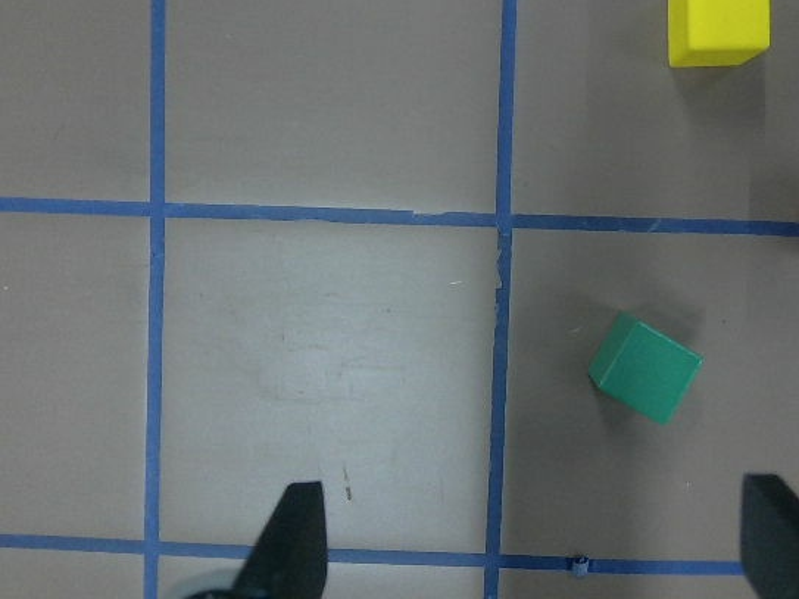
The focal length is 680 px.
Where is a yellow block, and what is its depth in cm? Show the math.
Position in the image: (717, 6)
Edge pixels: (669, 18), (770, 15)
Size in pixels = √((770 − 669)² + (18 − 15)²) = 101 px
Real size ≈ 6.1 cm
Distance from the camera = focal length × real size ÷ size in pixels = 680 × 6.1 ÷ 101 = 41.1 cm
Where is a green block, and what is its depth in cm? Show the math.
Position in the image: (642, 367)
Edge pixels: (603, 345), (684, 392)
Size in pixels = √((684 − 603)² + (392 − 345)²) = 94 px
Real size ≈ 5.9 cm
Distance from the camera = focal length × real size ÷ size in pixels = 680 × 5.9 ÷ 94 = 42.7 cm
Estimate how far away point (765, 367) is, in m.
0.471
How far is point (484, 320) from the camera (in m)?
0.471
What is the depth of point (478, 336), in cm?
47.1
